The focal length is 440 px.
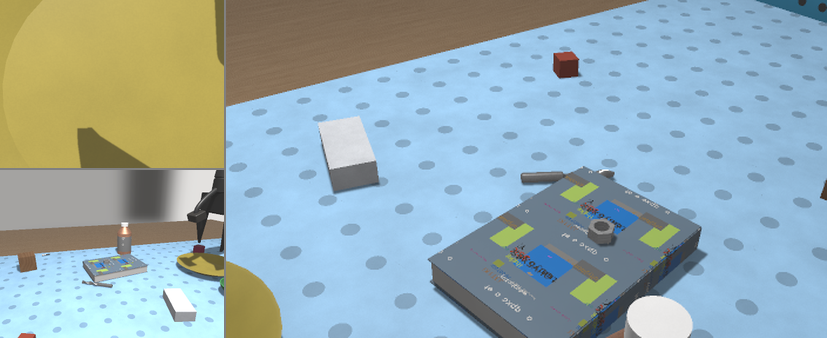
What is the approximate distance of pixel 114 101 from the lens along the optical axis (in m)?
0.186

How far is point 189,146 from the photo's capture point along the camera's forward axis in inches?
7.61

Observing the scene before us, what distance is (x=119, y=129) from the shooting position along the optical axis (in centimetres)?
19.1

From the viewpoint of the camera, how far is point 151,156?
0.642 feet

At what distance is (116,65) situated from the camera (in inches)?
7.07

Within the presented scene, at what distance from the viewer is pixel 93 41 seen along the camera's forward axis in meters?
0.176

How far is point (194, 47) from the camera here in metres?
0.176
